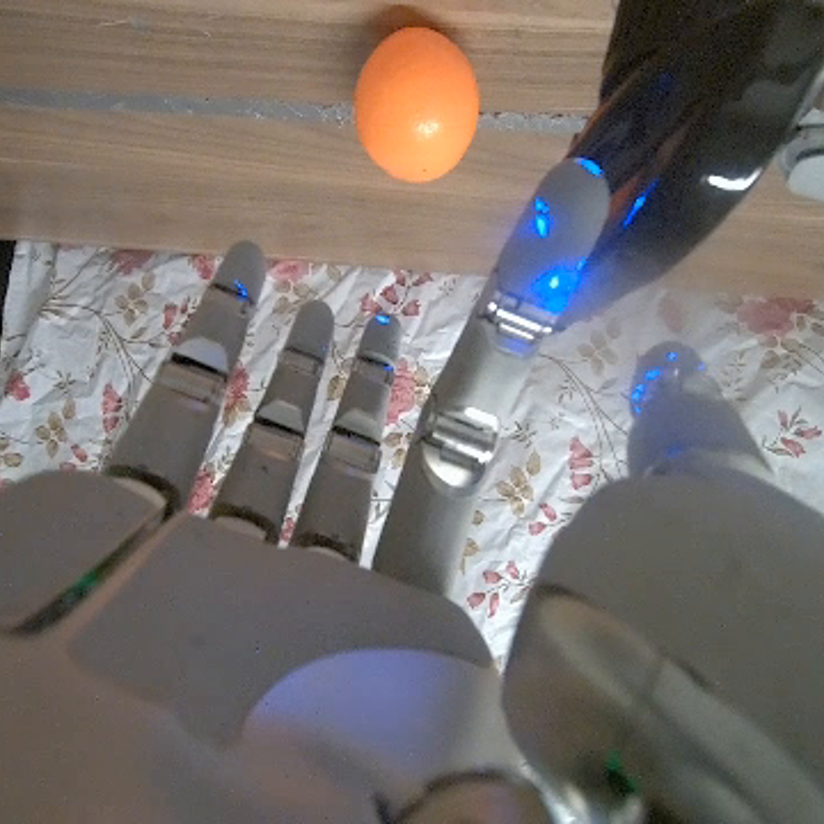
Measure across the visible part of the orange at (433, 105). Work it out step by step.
Actual size: about 6.9 cm
Edges: (355, 105), (477, 105)
Size in pixels = 477 - 355 = 122 px
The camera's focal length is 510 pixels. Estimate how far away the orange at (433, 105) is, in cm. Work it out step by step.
Depth = focal length * actual size / size in pixels = 510 * 6.9 / 122 = 28.8 cm
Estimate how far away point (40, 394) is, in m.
0.634
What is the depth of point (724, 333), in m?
0.585
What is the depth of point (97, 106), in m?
0.387
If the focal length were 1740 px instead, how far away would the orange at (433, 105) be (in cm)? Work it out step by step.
Depth = focal length * actual size / size in pixels = 1740 * 6.9 / 122 = 98.4 cm
